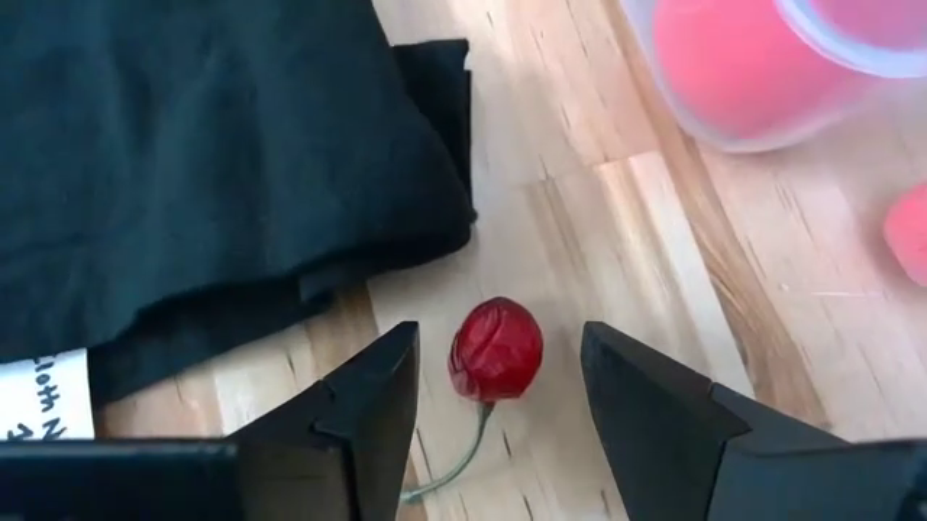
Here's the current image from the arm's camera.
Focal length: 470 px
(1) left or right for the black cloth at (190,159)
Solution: left
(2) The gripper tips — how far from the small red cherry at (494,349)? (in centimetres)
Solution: 0.6 cm
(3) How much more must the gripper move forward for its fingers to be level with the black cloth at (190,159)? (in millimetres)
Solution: 16 mm
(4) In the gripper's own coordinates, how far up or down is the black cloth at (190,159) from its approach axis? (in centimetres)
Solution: 4.1 cm up
